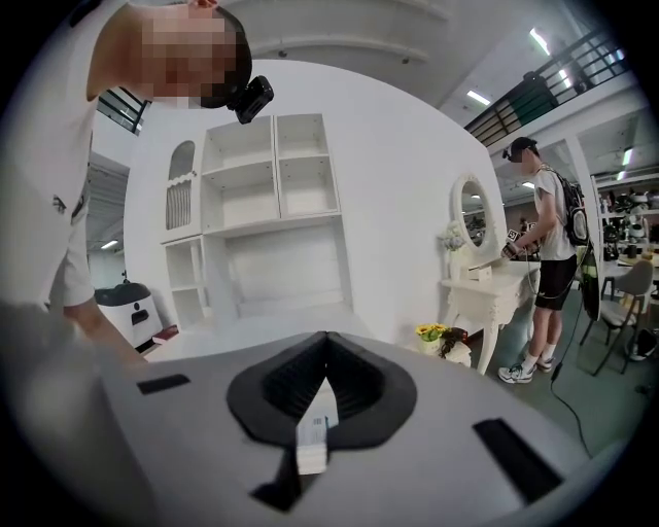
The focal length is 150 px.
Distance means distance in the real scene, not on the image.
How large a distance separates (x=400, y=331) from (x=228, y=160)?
1.721m

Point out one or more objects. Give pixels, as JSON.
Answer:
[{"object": "barcode", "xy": [312, 433]}]

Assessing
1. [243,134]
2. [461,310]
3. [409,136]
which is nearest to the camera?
[243,134]

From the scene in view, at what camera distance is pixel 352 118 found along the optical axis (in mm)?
923

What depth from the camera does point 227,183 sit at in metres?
0.778

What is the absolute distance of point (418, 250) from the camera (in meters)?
1.012

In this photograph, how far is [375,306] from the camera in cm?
98.7

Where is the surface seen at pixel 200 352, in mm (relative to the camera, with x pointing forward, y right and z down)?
(475, -539, 392)

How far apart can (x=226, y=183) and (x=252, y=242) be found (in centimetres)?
39.7

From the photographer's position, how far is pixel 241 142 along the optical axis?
2.612 feet

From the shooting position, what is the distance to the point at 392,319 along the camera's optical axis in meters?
1.007

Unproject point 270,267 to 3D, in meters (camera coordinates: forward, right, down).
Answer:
(0.937, -0.373, 0.053)

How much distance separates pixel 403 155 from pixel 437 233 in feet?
2.082

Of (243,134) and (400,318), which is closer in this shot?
(243,134)

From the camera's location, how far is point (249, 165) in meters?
0.666

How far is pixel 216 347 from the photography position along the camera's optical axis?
524mm

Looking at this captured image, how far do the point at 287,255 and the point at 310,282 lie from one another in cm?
22.0

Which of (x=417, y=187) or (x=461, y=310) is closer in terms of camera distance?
(x=461, y=310)
